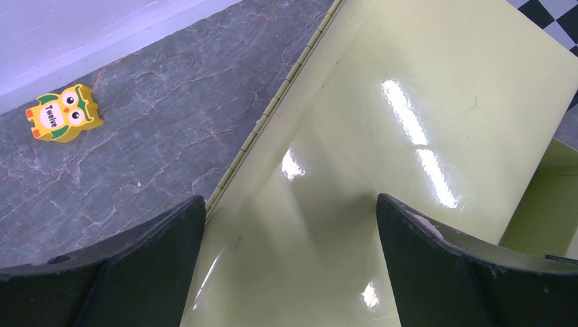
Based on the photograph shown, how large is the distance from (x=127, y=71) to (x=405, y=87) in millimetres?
338

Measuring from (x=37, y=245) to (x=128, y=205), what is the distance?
111 mm

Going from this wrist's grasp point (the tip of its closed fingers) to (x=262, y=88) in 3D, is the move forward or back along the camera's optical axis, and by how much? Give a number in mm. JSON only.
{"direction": "forward", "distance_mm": 205}

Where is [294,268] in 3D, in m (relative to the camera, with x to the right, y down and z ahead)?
(0.000, 0.051, 0.143)

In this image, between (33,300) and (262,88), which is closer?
(33,300)

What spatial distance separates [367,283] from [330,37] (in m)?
0.13

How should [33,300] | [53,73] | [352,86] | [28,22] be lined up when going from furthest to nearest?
[53,73] > [28,22] > [352,86] > [33,300]

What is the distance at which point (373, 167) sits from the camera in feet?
0.48

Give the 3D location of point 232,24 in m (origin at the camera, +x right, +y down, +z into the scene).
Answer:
(-0.075, -0.173, 0.362)

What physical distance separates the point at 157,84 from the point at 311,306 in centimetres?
31.8

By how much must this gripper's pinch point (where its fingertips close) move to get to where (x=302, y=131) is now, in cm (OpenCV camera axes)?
(0.6, -3.5, -0.5)

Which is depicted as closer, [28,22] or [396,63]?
[396,63]

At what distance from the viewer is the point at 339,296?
14.7cm

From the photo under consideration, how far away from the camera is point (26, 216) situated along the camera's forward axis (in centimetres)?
33.5

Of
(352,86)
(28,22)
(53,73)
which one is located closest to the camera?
(352,86)

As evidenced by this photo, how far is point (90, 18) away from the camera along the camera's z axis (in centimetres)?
33.5

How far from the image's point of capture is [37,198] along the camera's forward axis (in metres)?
0.34

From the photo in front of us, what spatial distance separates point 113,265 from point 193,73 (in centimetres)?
32.4

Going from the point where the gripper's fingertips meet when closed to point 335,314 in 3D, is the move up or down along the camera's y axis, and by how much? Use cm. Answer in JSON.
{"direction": "down", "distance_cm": 5.6}

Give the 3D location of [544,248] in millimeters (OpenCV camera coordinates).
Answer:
(206, 69, 239)

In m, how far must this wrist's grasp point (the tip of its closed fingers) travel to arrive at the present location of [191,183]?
0.23

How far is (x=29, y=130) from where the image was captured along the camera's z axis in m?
0.35

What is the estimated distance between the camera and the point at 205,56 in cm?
35.8

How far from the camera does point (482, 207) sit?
0.16m

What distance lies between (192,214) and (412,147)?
111 mm

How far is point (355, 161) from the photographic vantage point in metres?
0.15
